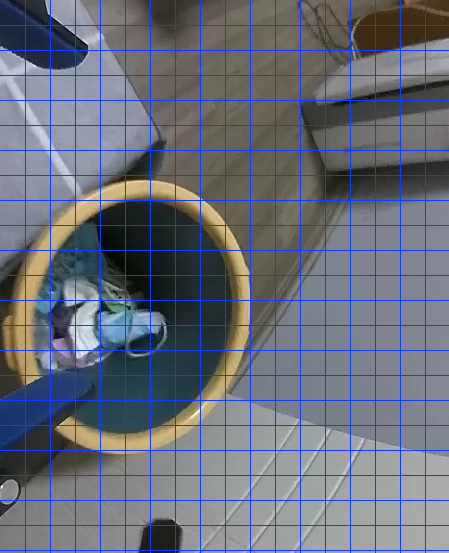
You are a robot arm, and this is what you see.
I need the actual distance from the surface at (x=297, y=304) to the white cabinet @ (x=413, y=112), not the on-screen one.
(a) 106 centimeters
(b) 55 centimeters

b

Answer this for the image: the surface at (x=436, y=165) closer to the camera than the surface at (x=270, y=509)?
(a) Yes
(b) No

b

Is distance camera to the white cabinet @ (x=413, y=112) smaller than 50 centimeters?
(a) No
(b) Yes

a

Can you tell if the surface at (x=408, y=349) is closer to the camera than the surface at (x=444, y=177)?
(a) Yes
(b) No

a

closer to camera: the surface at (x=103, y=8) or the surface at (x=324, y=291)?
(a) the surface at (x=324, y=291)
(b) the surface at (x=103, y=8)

b

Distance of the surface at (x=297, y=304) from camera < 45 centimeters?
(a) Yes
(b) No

b

